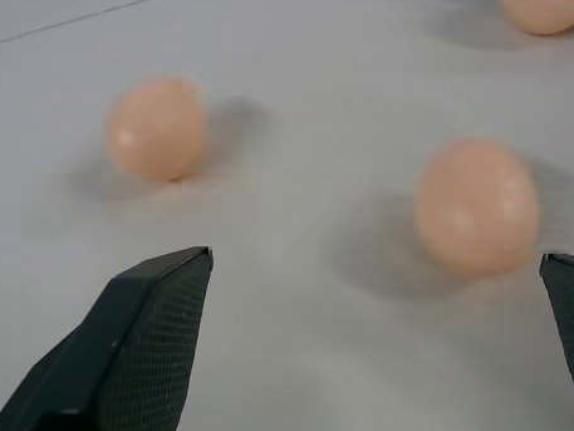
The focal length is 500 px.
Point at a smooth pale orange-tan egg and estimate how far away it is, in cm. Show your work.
Position in the image: (477, 211)
Endpoints: (415, 209), (539, 209)
Apparent span = 539 - 415 = 124 px
Real span: about 3.9 cm
Depth = focal length * real span / apparent span = 500 * 3.9 / 124 = 15.7 cm
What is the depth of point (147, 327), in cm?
7.0
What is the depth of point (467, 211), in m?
0.15
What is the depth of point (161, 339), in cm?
7.5
